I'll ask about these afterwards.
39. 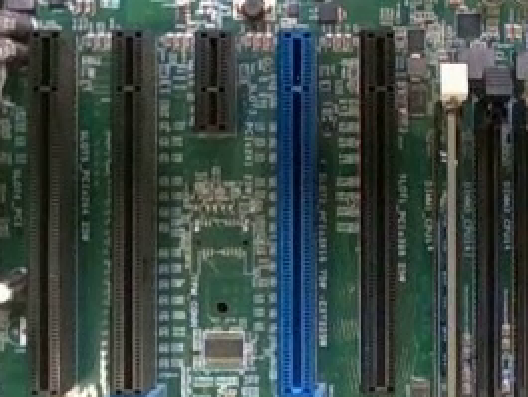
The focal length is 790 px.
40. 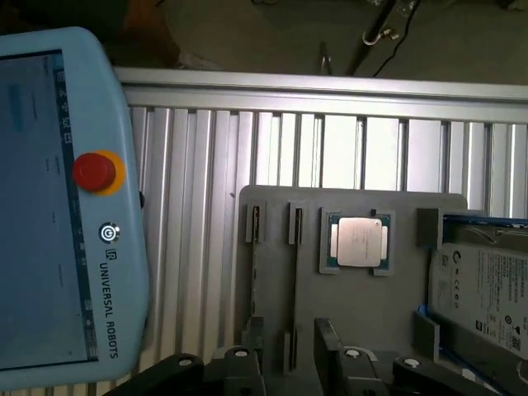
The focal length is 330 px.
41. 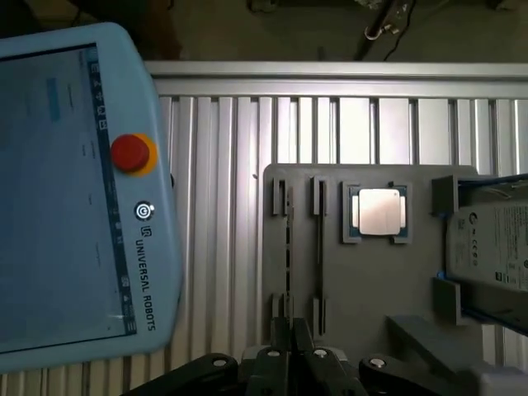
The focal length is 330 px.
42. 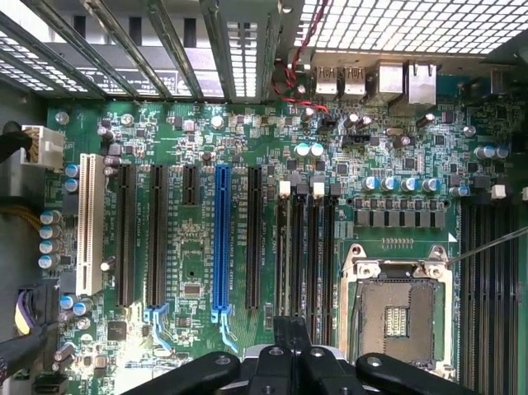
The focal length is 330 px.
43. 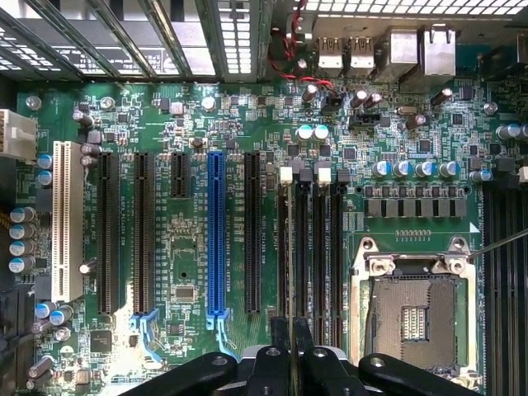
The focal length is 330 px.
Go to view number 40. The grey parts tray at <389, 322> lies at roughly 29 cm from the camera.
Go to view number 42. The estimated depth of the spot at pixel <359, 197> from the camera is 22 cm.
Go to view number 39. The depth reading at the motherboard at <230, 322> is 21 cm.
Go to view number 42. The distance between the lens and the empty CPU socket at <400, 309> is 21 cm.
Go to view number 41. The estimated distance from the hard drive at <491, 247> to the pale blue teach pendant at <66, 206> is 35 cm.
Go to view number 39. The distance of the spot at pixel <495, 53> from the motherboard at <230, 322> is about 10 cm.
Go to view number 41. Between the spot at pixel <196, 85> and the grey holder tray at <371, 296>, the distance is 27 cm.
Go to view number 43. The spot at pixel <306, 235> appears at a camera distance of 19 cm.
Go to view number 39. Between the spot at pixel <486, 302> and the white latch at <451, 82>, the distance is 6 cm.
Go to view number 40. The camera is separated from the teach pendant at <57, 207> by 27 cm.
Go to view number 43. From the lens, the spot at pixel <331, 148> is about 19 cm away.
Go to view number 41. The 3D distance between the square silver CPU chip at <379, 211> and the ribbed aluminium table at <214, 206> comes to 16 cm.
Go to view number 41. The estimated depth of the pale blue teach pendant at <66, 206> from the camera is 29 cm.
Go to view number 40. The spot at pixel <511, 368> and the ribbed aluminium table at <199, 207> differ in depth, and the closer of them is the spot at pixel <511, 368>.
